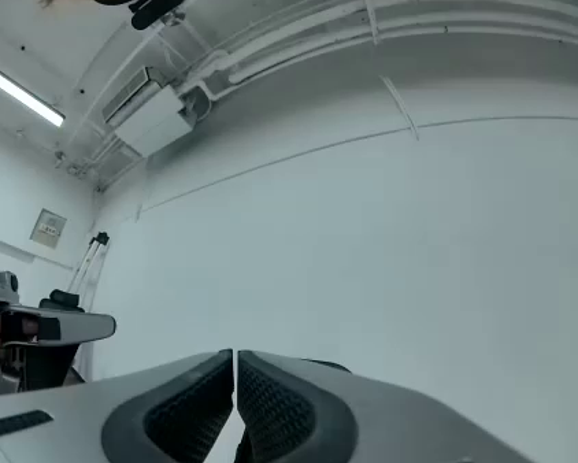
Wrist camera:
Distance from camera to the surface at (237,78): does it exceed 20 in? Answer yes or no. Answer: Yes.
Distance of the surface at (203,132) from camera < 43 in? Answer yes or no. Answer: No.
Find the distance between the surface at (243,284) and the camera. I need it in inches. Leave out the unit. Answer: 41.8
what is distance of the surface at (249,156) to the camera
I need it in inches. Leave out the unit. Answer: 57.7
Which lies at the greater depth: the surface at (44,303) or the surface at (401,374)? Answer: surface at (44,303)
